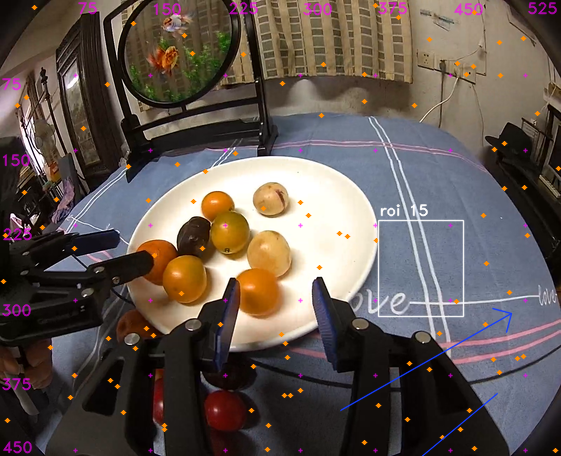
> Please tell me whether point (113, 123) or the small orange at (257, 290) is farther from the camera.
point (113, 123)
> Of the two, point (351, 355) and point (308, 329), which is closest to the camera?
point (351, 355)
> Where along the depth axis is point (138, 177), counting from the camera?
41.1 cm
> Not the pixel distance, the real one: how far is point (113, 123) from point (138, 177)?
125.8 cm
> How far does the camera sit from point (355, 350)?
6.7 cm
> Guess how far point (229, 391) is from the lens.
10.9 cm
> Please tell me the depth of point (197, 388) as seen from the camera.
4.8 cm
